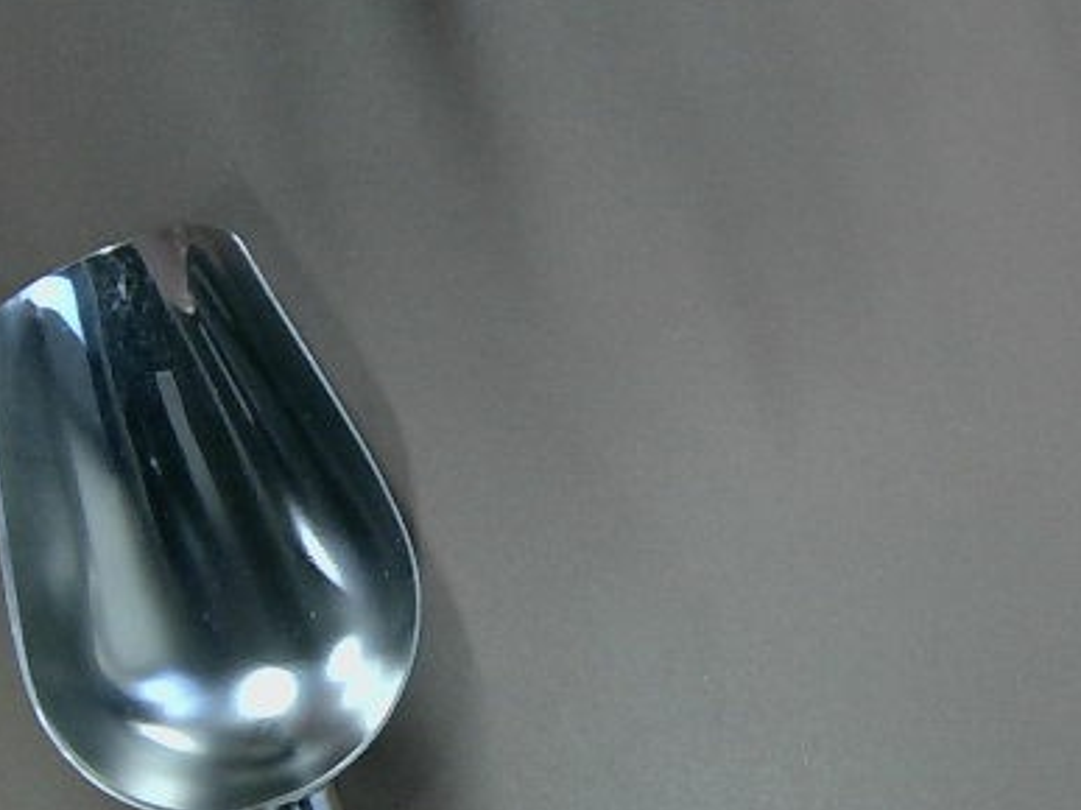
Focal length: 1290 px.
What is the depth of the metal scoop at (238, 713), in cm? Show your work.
Real span ≈ 8.3 cm
Edge pixels: (59, 749), (405, 680)
Apparent span = √((405 − 59)² + (749 − 680)²) = 353 px
Depth = focal length × real span / apparent span = 1290 × 8.3 / 353 = 30.3 cm
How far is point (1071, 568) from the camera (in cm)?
35.6
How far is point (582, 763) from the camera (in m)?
0.356
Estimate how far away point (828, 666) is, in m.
0.356
